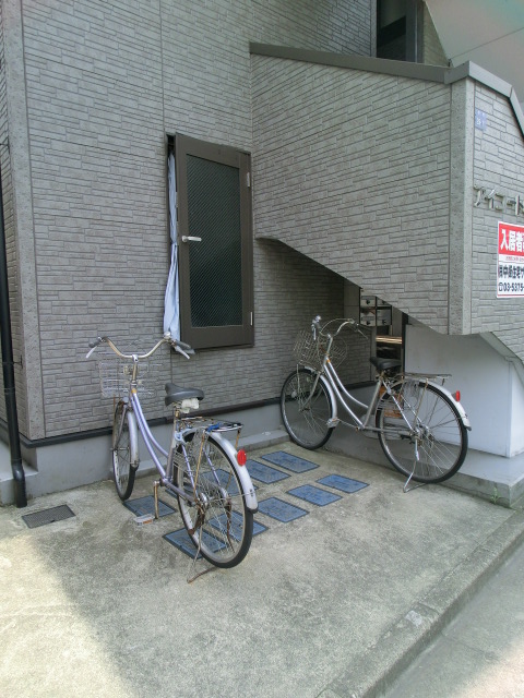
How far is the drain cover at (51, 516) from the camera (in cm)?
362.1
